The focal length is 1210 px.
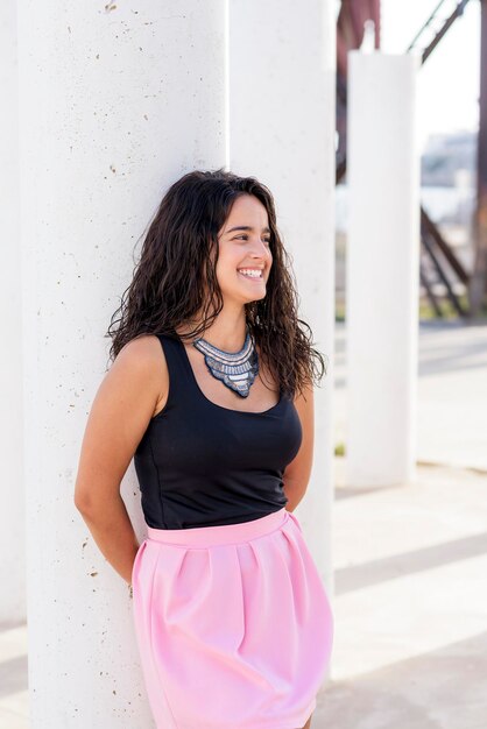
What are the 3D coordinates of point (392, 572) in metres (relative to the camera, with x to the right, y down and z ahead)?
(0.80, 1.11, 6.50)

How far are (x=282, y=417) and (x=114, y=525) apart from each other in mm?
471

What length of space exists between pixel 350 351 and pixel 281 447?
6029mm

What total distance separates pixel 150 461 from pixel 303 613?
54cm

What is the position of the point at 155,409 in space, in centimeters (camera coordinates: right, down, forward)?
(-20, 10, 272)

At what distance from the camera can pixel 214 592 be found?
2.73 metres

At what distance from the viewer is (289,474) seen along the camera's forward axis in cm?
334

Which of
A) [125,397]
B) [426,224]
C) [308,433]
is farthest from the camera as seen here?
[426,224]

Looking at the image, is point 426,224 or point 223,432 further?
point 426,224

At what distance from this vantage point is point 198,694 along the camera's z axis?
2703 mm

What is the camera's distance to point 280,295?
10.1 ft

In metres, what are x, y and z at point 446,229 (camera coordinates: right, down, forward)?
(8.39, -5.56, 50.16)

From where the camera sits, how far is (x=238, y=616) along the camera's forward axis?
275 centimetres

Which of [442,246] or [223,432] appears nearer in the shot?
[223,432]

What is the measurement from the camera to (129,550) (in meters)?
2.92

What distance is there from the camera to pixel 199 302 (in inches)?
112

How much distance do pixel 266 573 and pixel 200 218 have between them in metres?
0.84

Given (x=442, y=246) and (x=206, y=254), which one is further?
(x=442, y=246)

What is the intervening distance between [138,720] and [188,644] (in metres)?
0.47

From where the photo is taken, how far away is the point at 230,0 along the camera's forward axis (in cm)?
458

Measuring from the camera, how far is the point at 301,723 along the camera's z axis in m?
2.79

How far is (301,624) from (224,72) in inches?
55.2

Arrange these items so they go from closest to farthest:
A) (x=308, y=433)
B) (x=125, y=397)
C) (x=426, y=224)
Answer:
(x=125, y=397), (x=308, y=433), (x=426, y=224)
